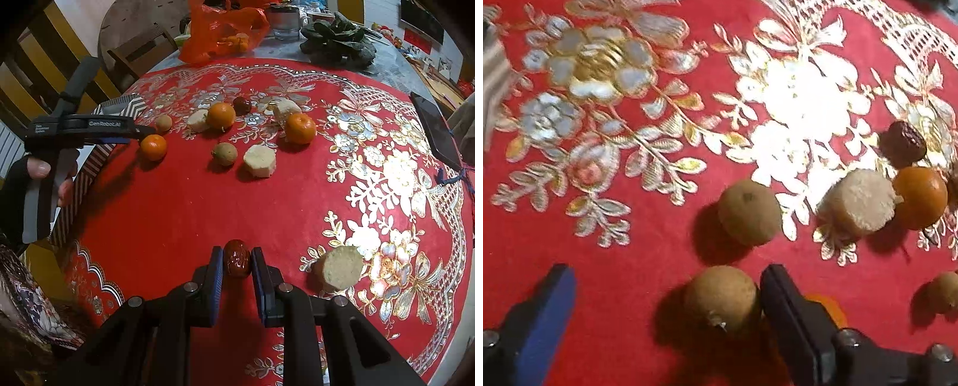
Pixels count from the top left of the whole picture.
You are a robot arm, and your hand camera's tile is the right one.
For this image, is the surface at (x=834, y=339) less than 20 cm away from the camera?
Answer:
Yes
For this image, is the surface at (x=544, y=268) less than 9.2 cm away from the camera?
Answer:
No
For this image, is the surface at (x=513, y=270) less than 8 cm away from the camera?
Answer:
No
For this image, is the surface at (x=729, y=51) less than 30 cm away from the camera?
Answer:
Yes
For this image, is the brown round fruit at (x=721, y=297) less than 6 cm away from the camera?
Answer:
No
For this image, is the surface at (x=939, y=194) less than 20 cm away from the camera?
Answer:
Yes
